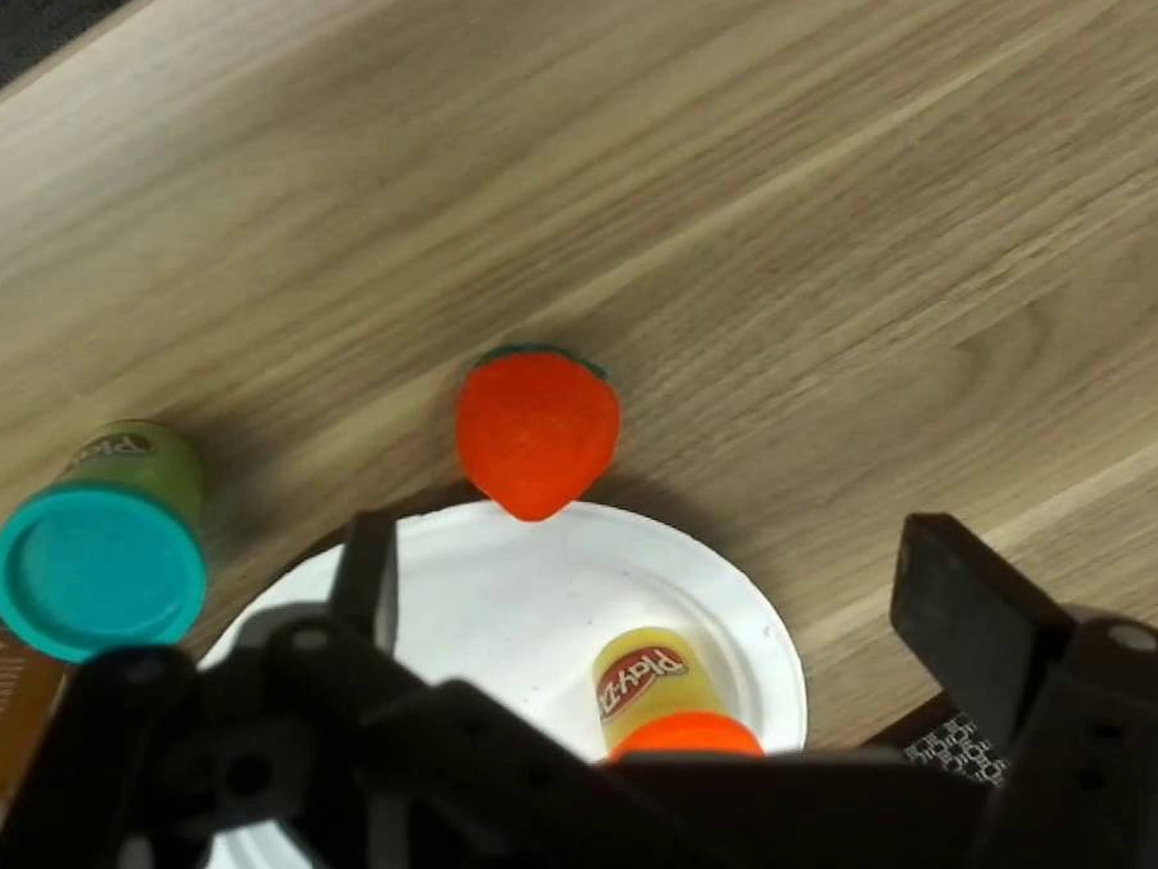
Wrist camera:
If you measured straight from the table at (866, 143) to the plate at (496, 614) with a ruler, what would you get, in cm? 18.4
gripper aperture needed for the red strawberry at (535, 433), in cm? 4.5
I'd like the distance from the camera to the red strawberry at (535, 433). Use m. 0.242
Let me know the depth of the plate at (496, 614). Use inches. 12.4
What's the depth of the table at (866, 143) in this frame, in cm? 26.5
